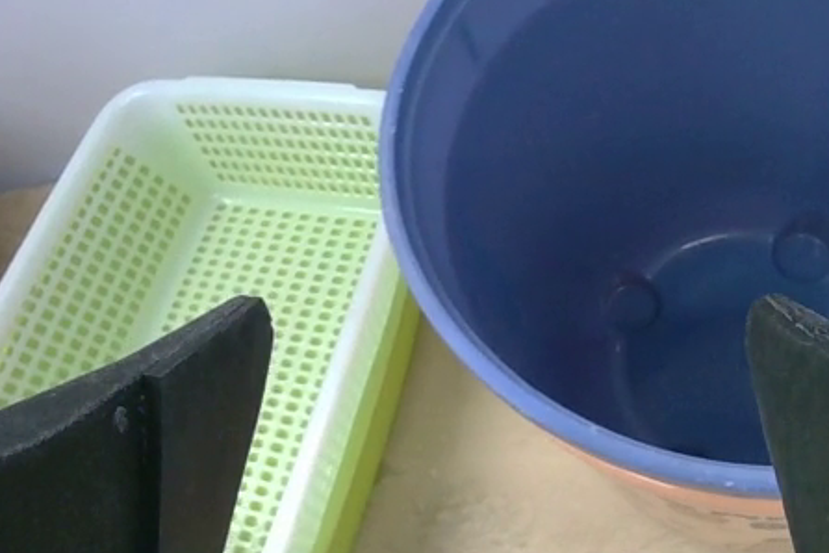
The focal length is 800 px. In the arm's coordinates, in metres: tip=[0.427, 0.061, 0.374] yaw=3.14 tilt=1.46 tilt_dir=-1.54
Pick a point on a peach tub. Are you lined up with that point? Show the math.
Peach tub: at (809, 143)
Where the gripper would land, going straight down: (580, 432)
Gap right in the image ≈ 0.103 m
Gap up in the image ≈ 0.206 m
Image right, in the arm's axes = (cos(yaw), sin(yaw)) = (cos(3.14), sin(3.14)) = (-1.000, 0.002)
Image up, in the arm's axes = (-sin(yaw), cos(yaw)) = (-0.002, -1.000)
Move = gap right * image right + gap up * image up = 0.103 * (-1.000, 0.002) + 0.206 * (-0.002, -1.000) = (-0.103, -0.206) m
New position = tip + move = (0.427, 0.061) + (-0.103, -0.206) = (0.324, -0.145) m
Length of the move = sqrt((-0.103)^2 + (-0.206)^2) = 0.230 m
Lined up (within 0.02 m)? 0.230 >= 0.02, so no
